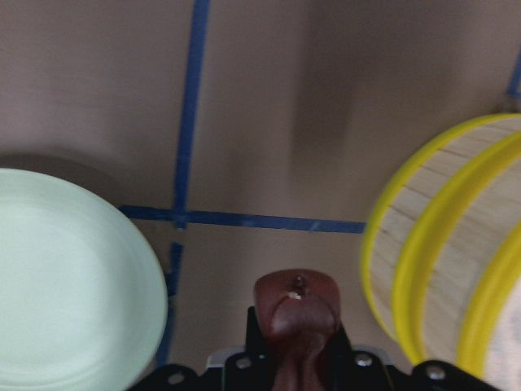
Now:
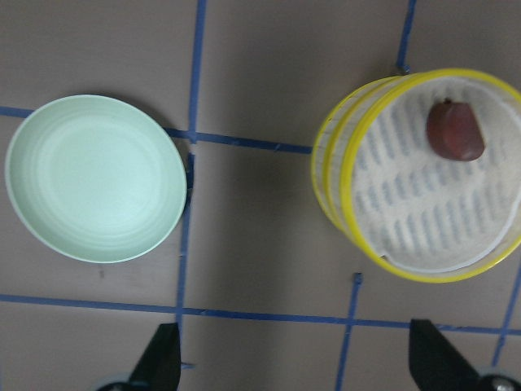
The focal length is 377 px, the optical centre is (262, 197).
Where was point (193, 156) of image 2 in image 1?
[179, 248]
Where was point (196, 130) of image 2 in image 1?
[186, 208]
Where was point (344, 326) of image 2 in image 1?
out of view
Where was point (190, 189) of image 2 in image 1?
[172, 297]
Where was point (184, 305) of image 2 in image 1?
out of view
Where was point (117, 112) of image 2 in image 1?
[44, 189]
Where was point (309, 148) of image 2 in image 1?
[361, 225]
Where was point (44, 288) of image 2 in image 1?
out of view
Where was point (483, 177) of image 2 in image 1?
out of view
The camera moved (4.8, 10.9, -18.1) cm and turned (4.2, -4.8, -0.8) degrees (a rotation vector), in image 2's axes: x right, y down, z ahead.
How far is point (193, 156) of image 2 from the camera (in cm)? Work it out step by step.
In image 1: (179, 248)
Lens distortion: small
Corrected for the turn = (179, 248) rotated by (-4.2, 4.8, 0.8) degrees = (210, 275)
Shift in y = 275 - 156 = 119 px
Pixels from centre = 275 - 197 = 78 px
Depth = (focal length × move down - pixels from centre × move ahead) / shift = (377 × 10.9 - 78 × (-18.1)) / 119 = (4109.3 - (-1411.8)) / 119 = 5521.1 / 119 = 46.4 cm
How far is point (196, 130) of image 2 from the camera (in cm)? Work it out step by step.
In image 1: (186, 208)
Lens distortion: small
Corrected for the turn = (186, 208) rotated by (-4.2, 4.8, 0.8) degrees = (218, 235)
Shift in y = 235 - 130 = 105 px
Pixels from centre = 235 - 197 = 38 px
Depth = (focal length × move down - pixels from centre × move ahead) / shift = (377 × 10.9 - 38 × (-18.1)) / 105 = (4109.3 - (-687.8)) / 105 = 4797.1 / 105 = 45.7 cm
